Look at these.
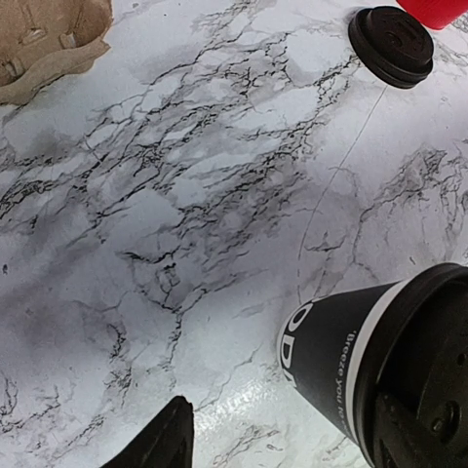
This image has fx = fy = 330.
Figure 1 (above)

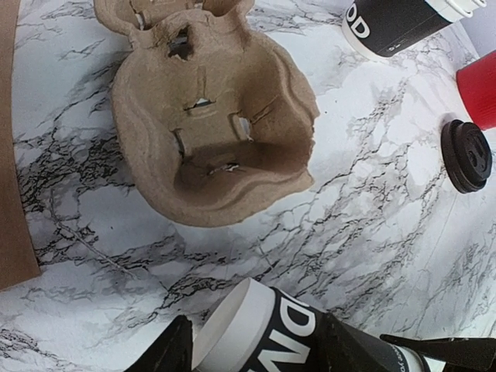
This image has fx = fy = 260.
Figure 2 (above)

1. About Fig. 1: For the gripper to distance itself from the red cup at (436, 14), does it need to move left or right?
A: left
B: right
A: left
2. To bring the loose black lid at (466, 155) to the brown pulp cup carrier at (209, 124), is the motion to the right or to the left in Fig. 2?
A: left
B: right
A: left
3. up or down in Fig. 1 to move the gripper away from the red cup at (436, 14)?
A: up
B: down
B: down
